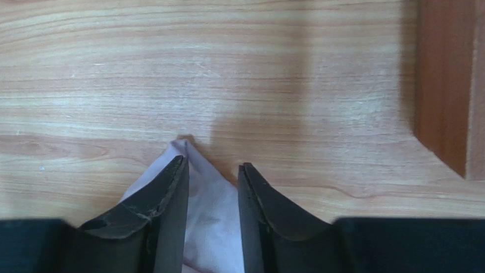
[INFO] gripper tip distance to the wooden tray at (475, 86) (cm): 10.1
